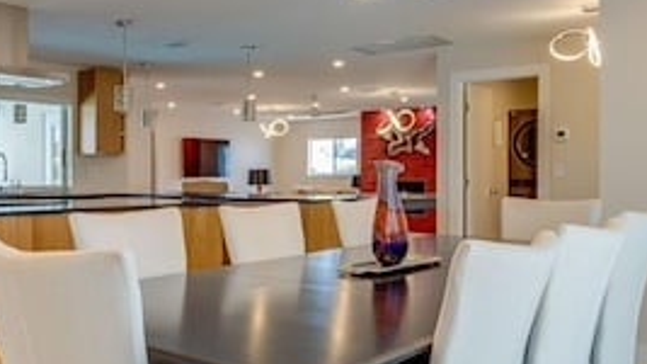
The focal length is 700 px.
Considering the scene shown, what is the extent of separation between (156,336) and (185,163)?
465 inches

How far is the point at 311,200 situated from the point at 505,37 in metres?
2.35

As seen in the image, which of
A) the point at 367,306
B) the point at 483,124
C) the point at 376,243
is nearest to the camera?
the point at 367,306

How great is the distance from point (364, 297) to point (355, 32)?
4541 mm

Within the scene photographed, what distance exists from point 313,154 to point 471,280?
47.5ft

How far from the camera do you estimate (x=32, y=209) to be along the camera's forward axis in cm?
422

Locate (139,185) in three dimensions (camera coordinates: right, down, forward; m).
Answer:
(-2.60, 0.05, 9.49)

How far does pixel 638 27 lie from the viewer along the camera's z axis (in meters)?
4.45

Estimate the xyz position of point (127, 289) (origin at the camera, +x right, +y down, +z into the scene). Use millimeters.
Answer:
(-367, 199, 1259)

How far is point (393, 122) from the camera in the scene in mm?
14328

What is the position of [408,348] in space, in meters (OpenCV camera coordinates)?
(0.18, 0.37, 1.61)

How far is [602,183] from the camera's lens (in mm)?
4539

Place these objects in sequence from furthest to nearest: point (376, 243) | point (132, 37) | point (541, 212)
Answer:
point (132, 37), point (541, 212), point (376, 243)

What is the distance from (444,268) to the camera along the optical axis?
2933 mm

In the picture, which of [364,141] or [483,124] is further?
[364,141]

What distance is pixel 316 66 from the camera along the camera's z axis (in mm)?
8492

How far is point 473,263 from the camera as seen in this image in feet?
5.06

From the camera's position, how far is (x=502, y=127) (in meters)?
7.89

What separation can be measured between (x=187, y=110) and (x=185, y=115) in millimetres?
103

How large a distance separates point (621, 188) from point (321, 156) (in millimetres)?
11586

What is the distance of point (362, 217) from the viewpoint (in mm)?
4128

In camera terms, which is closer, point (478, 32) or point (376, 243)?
point (376, 243)

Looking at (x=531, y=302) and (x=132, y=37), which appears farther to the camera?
(x=132, y=37)
